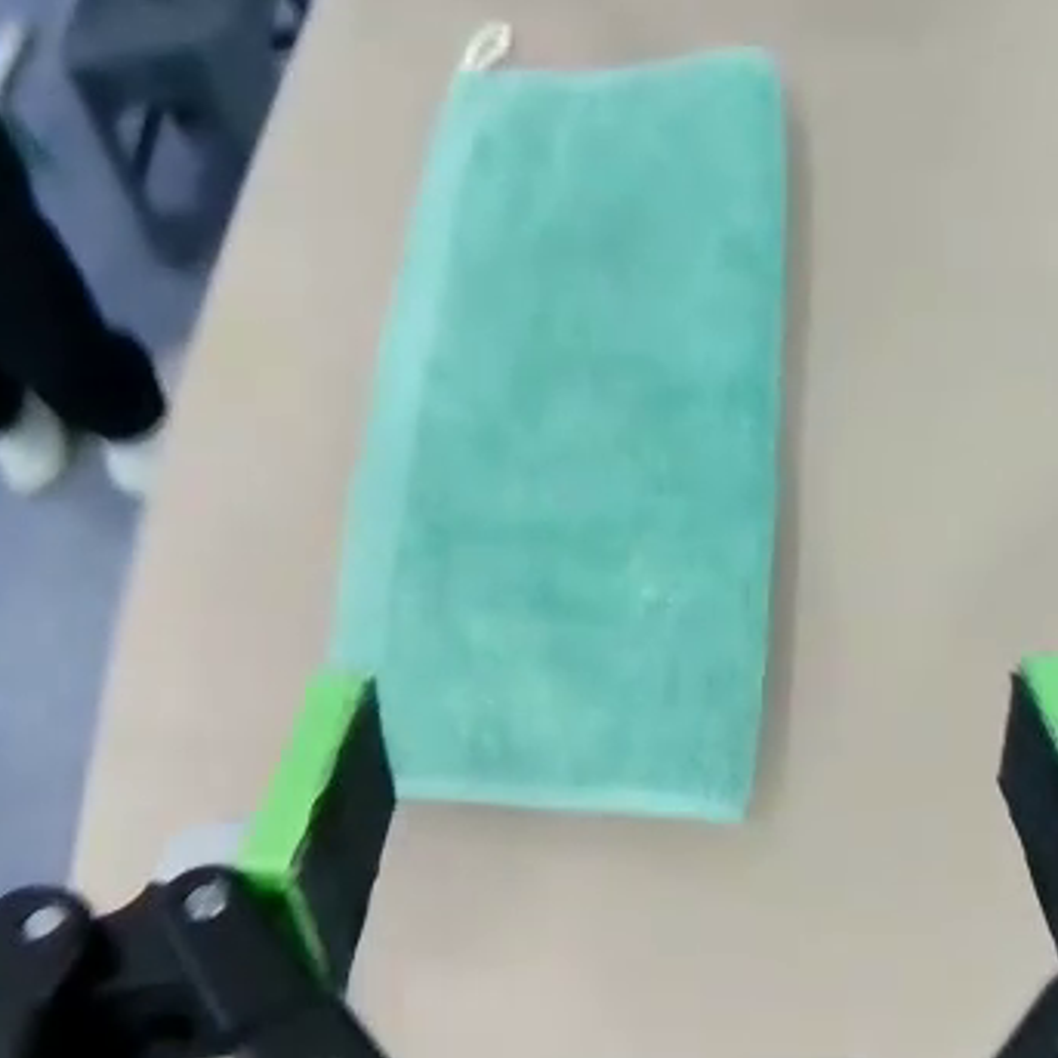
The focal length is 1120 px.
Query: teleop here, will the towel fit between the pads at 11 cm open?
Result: no
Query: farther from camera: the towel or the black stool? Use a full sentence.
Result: Given the towel and the black stool, the farther one from the lens is the black stool.
